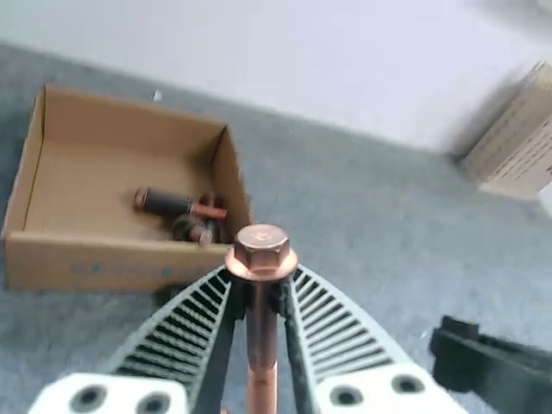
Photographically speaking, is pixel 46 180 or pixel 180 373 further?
pixel 46 180

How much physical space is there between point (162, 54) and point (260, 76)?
0.116 meters

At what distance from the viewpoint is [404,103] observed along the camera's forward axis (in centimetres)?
55.5

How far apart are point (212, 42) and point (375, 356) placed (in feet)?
1.384

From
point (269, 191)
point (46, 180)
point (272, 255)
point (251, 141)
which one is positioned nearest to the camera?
point (272, 255)

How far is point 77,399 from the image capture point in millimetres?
70

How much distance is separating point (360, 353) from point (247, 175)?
1.088 ft

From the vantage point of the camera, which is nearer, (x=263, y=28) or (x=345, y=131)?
(x=263, y=28)

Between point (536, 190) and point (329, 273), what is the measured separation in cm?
50.9

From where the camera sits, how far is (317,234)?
38.6 cm

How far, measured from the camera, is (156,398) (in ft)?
0.234

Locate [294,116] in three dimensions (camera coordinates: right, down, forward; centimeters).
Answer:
(2.6, -12.4, 52.9)

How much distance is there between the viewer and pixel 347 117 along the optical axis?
550mm

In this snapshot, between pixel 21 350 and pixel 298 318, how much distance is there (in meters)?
0.198

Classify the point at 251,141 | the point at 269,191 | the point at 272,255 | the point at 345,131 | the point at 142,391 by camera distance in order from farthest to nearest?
the point at 345,131, the point at 251,141, the point at 269,191, the point at 272,255, the point at 142,391

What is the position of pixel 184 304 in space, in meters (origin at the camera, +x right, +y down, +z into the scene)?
(-0.025, 0.026, 0.105)

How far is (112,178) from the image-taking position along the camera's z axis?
32.9 centimetres

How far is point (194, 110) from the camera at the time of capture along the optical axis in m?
0.448

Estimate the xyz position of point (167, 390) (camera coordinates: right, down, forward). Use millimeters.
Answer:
(-20, 34, 72)

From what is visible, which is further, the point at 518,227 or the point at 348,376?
the point at 518,227

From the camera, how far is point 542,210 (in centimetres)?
66.0

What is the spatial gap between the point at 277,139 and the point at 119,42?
0.201 metres

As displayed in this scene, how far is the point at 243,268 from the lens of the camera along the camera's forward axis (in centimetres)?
11.5
